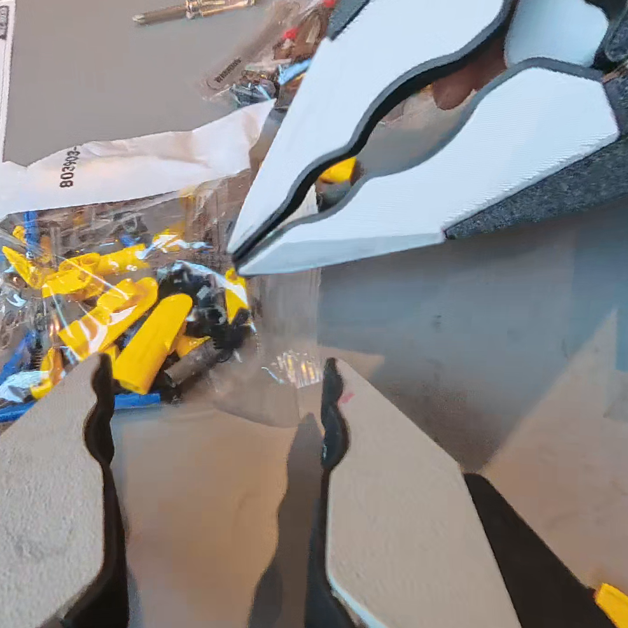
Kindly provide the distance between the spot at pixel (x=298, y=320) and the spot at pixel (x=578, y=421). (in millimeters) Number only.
100
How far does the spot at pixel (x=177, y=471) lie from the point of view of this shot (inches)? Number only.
6
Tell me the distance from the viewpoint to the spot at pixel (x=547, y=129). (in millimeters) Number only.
144
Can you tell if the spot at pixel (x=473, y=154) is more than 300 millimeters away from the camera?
no
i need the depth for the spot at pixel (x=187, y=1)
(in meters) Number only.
0.28
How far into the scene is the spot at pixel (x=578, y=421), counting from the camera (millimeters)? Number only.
187
